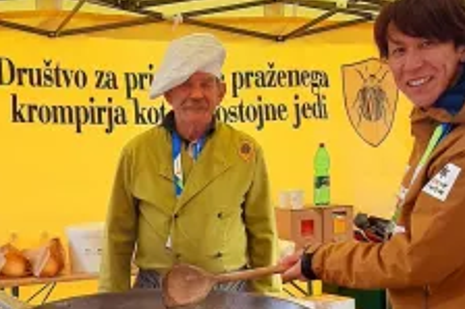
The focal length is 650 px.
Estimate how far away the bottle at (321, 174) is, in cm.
348.0
